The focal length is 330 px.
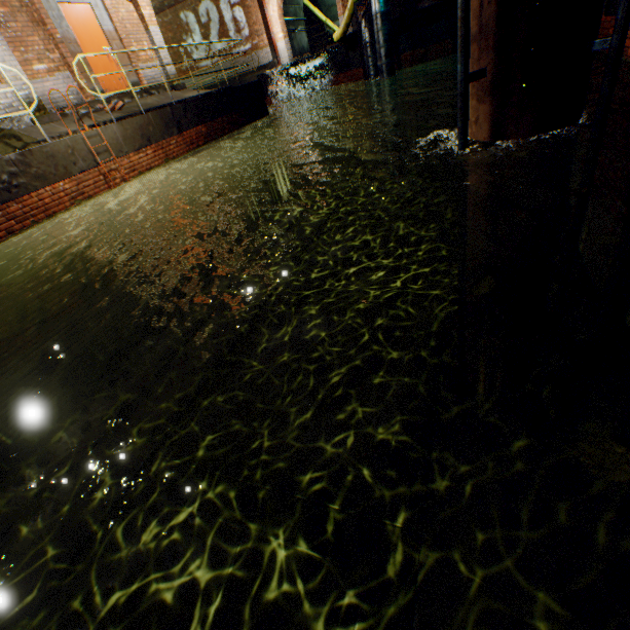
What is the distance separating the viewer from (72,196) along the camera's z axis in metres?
7.19

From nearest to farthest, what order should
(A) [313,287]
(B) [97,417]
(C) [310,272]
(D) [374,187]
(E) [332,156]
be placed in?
(B) [97,417], (A) [313,287], (C) [310,272], (D) [374,187], (E) [332,156]

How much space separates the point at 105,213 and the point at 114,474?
5.76m

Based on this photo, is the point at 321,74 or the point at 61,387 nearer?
the point at 61,387

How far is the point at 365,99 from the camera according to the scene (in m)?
16.4

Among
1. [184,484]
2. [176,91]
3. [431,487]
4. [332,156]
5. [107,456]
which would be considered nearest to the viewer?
[431,487]

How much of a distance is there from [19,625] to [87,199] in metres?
7.54

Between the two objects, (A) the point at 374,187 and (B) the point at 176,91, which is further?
(A) the point at 374,187

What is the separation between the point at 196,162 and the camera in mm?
10348

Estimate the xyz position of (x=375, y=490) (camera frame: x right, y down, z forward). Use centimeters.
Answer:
(90, 259, 480)

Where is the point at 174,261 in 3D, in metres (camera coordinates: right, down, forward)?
(-4.09, -1.55, 9.64)

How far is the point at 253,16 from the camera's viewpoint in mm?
17827

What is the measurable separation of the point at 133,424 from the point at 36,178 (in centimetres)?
527

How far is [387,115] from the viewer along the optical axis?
14.0 m

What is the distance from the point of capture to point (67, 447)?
6489 mm

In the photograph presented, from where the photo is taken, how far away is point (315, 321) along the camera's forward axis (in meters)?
8.62

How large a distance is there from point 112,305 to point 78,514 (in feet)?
14.6

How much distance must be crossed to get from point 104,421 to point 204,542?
3.53m

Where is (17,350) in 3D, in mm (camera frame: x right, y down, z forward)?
(-5702, 696, 6370)

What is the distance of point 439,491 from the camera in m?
4.46

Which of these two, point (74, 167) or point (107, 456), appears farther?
point (74, 167)

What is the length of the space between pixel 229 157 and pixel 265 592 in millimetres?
12067
